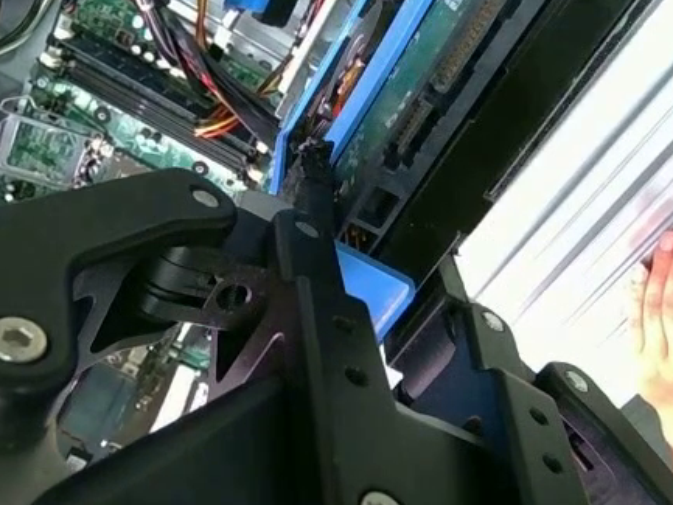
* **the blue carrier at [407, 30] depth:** 13.0 cm
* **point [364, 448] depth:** 7.1 cm
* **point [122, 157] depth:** 43.0 cm
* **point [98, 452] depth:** 39.9 cm
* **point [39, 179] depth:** 42.7 cm
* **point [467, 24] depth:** 11.3 cm
